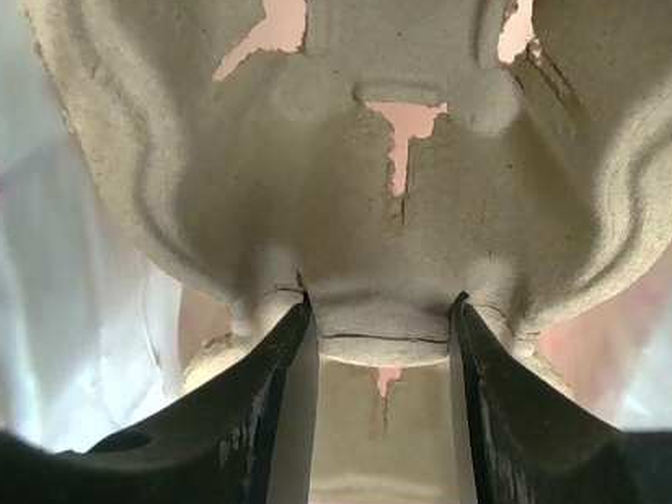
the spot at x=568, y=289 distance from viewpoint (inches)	4.9
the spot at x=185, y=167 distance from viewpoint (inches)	4.7
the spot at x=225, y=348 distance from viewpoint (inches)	5.9
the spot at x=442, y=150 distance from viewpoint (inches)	5.3
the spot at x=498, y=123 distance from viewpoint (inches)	5.2
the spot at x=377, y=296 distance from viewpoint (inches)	5.3
